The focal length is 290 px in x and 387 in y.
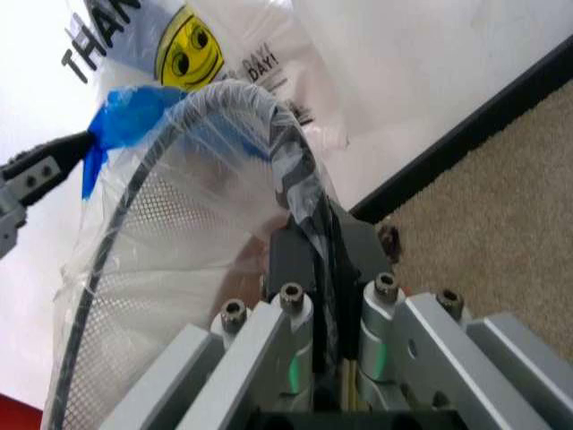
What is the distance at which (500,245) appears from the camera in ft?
1.28

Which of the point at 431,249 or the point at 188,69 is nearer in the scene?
the point at 188,69

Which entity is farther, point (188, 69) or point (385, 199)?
point (385, 199)

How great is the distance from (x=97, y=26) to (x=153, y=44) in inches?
2.27

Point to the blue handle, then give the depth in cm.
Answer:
(126, 113), 20.5 cm

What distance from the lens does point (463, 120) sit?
1.488 ft

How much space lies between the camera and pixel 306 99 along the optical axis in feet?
1.15

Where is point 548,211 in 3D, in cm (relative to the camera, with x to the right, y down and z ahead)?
(34.4, -0.4, 37.3)

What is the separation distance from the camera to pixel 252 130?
5.85 inches

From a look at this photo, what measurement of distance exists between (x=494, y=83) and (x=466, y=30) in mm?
89

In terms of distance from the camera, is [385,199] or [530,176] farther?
[385,199]

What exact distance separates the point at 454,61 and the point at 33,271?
74.4cm

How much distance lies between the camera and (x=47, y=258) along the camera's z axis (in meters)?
0.51

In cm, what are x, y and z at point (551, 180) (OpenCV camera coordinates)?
(35.9, -3.6, 38.6)

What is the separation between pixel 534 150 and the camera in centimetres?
41.6

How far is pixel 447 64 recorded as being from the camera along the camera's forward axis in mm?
411

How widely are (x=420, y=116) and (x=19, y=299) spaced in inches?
29.88

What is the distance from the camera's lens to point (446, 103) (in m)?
0.44
